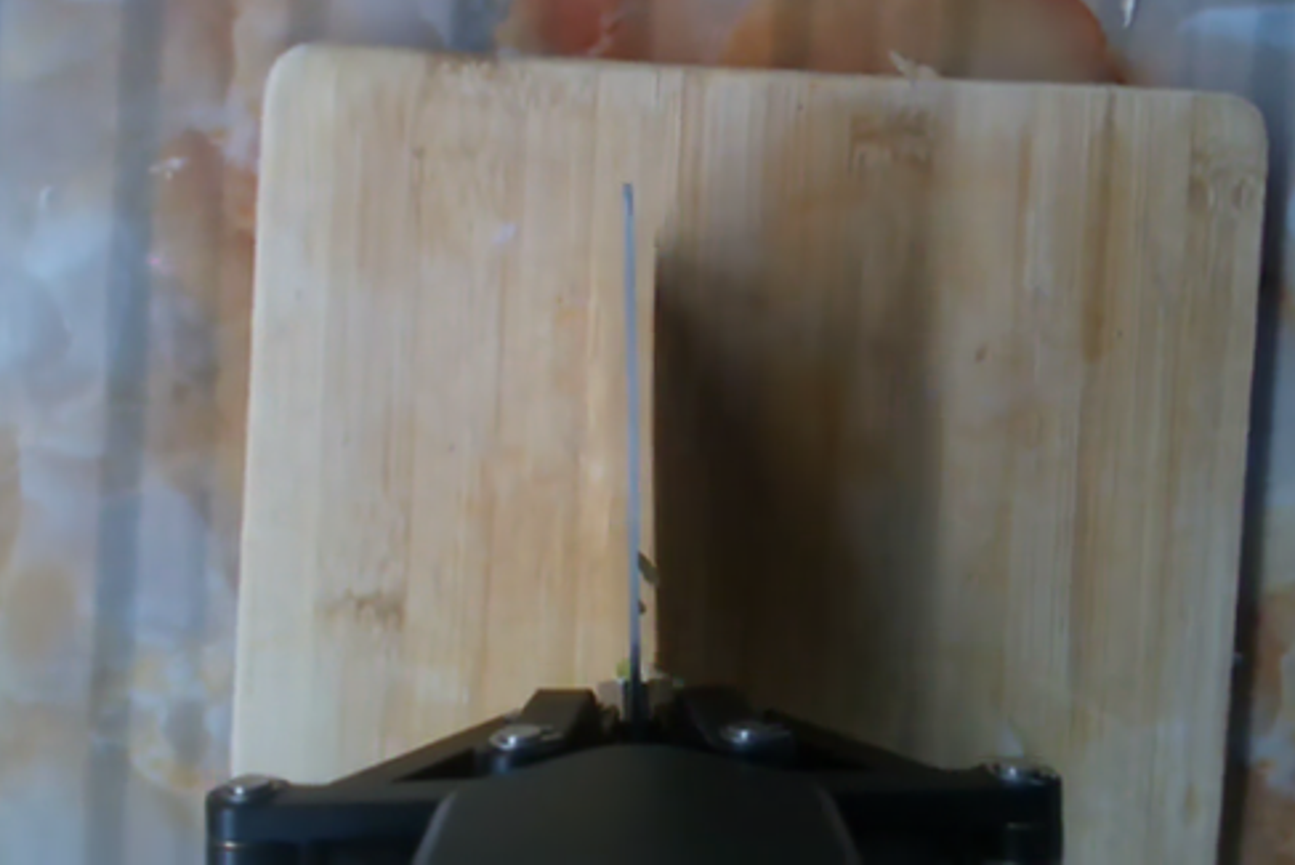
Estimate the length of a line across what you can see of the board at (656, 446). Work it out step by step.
Real size: about 23.4 cm
Endpoints: (252, 420), (1242, 485)
Size in the image = sqrt((1242 - 252)^2 + (485 - 420)^2) = 992 px
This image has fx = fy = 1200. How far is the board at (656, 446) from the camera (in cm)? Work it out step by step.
Distance = focal length * real size / size in the image = 1200 * 23.4 / 992 = 28.3 cm
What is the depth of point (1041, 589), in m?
0.286
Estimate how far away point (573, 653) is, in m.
0.284
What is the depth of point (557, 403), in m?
0.282
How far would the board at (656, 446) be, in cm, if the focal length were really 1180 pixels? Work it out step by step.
Distance = focal length * real size / size in the image = 1180 * 23.4 / 992 = 27.8 cm
